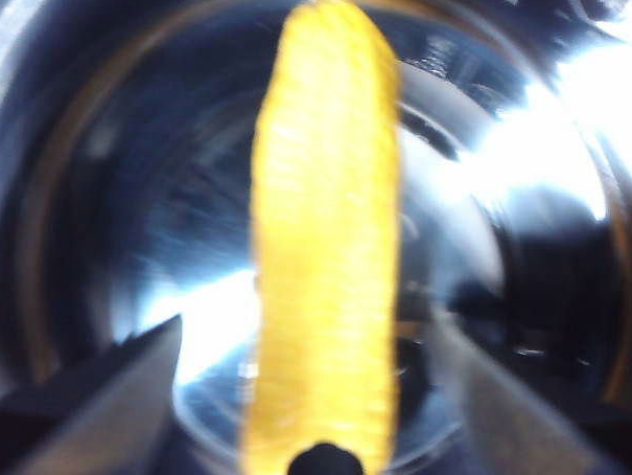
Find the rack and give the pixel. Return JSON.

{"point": null}

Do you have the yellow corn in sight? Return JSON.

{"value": true}

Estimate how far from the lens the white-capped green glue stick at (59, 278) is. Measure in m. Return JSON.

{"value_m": null}

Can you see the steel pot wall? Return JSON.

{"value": true}

